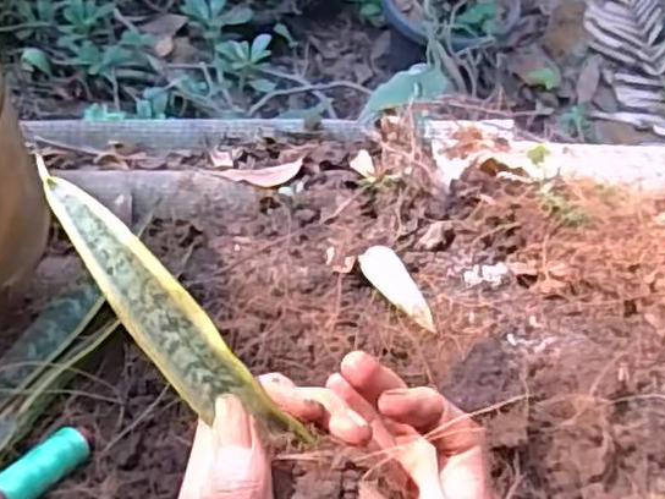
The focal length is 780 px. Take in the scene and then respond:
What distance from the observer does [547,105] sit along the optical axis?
79.68 inches

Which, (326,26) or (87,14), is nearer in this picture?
(87,14)

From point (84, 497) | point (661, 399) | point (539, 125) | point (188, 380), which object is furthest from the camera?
point (539, 125)

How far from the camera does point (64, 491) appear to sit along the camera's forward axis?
0.387 meters

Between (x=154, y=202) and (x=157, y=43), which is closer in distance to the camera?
(x=154, y=202)

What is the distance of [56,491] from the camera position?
387 millimetres

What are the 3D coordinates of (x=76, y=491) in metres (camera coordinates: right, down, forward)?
(-0.127, 0.120, 0.387)

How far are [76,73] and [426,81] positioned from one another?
2.720ft

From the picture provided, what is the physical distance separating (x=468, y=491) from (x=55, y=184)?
185 millimetres

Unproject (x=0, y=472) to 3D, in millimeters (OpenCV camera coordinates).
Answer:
(-161, 109, 378)

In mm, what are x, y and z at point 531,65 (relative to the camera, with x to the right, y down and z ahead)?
(533, -493, 2099)

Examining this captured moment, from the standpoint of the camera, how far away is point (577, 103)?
2.057 metres

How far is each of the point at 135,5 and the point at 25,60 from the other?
16.22 inches

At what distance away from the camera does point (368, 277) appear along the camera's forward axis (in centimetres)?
47.3

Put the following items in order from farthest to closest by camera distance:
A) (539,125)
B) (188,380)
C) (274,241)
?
(539,125)
(274,241)
(188,380)

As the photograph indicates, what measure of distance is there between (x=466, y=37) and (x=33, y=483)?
63.63 inches

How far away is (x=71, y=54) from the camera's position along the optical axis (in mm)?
1805

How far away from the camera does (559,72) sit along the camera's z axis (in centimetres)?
209.2

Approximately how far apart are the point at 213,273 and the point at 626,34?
1.964 meters

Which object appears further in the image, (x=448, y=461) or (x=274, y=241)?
(x=274, y=241)

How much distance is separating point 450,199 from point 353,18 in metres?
1.720

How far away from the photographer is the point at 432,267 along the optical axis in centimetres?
49.5

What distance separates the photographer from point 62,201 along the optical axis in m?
0.278
